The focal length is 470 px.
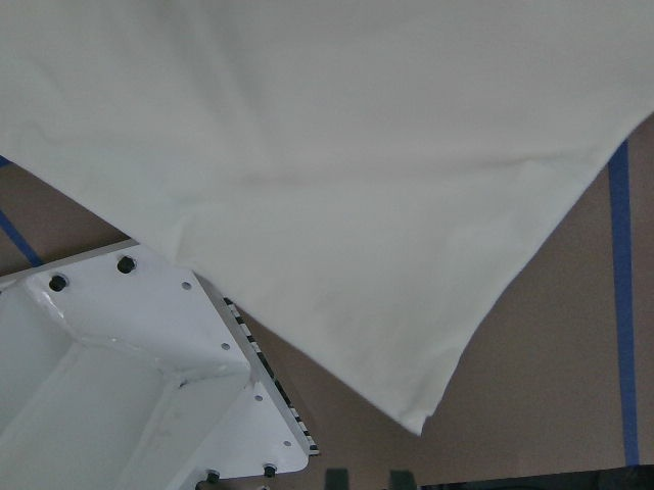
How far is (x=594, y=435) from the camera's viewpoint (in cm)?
36.3

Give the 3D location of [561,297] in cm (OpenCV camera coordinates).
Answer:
(14.7, 3.4, 29.8)

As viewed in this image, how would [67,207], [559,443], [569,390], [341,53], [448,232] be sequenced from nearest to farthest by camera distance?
[341,53] → [448,232] → [67,207] → [569,390] → [559,443]

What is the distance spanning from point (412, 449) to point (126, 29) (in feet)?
1.234

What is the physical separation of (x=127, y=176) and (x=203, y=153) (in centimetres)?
5.1

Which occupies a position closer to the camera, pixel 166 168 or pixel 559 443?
pixel 166 168

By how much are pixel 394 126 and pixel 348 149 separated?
0.091ft

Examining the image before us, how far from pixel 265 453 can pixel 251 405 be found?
0.220 feet

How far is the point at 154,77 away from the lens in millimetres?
252

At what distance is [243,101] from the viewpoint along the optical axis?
25.4 centimetres

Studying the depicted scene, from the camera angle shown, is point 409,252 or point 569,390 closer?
point 409,252

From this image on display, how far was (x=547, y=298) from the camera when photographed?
30.0 centimetres

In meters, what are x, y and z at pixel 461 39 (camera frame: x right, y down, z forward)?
(0.063, -0.097, 0.224)

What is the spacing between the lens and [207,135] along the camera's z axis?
266mm

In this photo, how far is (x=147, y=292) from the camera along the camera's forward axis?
13.54 inches

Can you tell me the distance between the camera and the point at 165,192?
0.941ft

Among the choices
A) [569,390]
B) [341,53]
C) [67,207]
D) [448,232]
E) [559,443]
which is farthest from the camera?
[559,443]

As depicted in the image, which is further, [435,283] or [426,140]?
[435,283]

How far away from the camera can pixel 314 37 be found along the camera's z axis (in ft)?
0.765

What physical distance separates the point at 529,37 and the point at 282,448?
1.210ft

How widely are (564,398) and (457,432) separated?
0.291 ft

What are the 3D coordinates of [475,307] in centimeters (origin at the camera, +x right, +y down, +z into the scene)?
(9.0, 3.9, 28.8)

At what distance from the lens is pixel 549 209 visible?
0.255 metres
